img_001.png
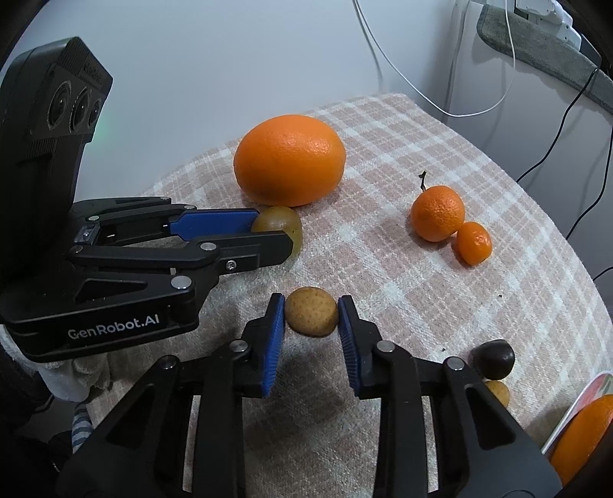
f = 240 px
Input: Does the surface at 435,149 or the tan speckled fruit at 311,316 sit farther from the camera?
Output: The more distant is the surface at 435,149.
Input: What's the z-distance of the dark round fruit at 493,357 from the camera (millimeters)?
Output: Estimated at 82 mm.
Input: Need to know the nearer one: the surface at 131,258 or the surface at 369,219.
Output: The surface at 131,258, by the look of it.
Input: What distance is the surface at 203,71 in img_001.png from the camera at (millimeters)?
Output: 160 mm or so.
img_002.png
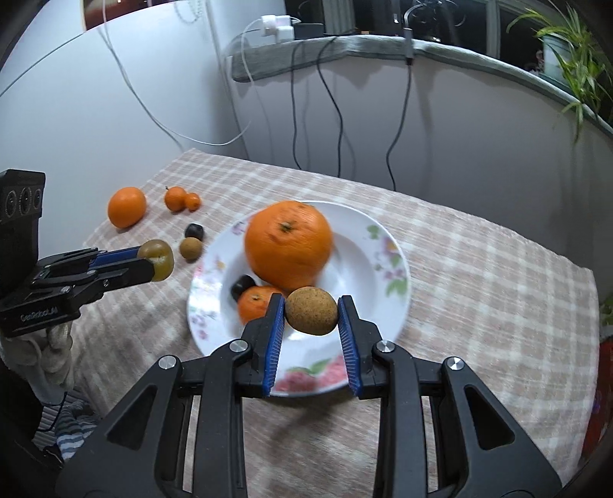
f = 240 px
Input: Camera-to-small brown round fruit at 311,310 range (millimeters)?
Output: It's 107 mm away.
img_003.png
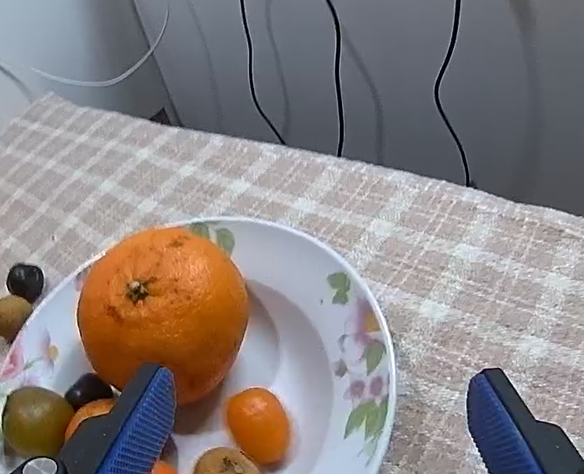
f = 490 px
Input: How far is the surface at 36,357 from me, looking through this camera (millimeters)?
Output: It's roughly 205 mm from the lens.
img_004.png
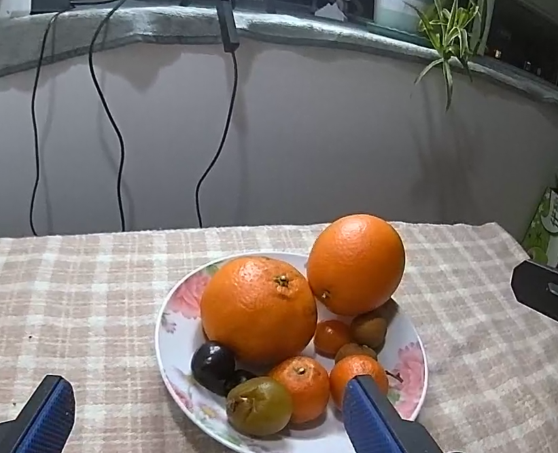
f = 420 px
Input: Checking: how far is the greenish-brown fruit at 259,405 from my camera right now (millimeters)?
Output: I'd say 193 mm.
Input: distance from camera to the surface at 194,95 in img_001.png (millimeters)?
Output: About 174 mm.
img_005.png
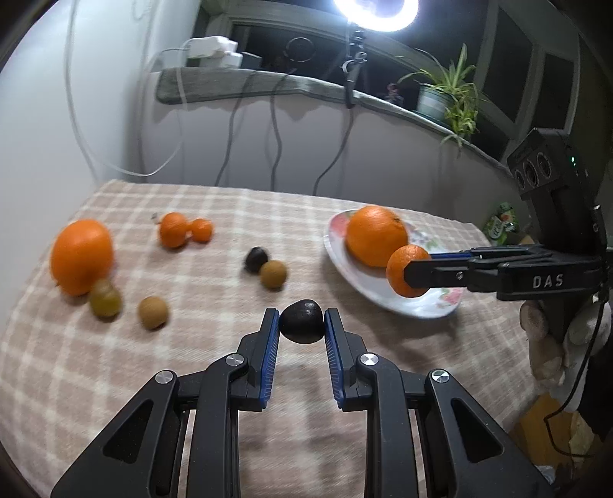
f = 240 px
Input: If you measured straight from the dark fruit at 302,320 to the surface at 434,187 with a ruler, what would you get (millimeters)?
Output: About 680 mm.
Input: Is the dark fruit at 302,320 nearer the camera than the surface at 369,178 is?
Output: yes
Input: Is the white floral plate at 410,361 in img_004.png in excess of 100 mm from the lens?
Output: yes
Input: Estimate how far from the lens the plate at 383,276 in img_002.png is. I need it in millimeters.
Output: It's about 177 mm away.
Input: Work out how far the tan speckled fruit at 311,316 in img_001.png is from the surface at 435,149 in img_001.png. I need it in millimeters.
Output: About 196 mm.
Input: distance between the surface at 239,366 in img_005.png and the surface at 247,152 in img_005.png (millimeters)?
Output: approx 497 mm
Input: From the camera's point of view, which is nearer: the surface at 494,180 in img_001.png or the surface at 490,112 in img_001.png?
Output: It looks like the surface at 494,180 in img_001.png is nearer.
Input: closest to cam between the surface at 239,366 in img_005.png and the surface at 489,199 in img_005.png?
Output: The surface at 239,366 in img_005.png, I think.
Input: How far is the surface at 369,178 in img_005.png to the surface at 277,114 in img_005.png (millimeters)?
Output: Just about 280 mm.
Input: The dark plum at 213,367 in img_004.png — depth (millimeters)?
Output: It's about 221 mm away.
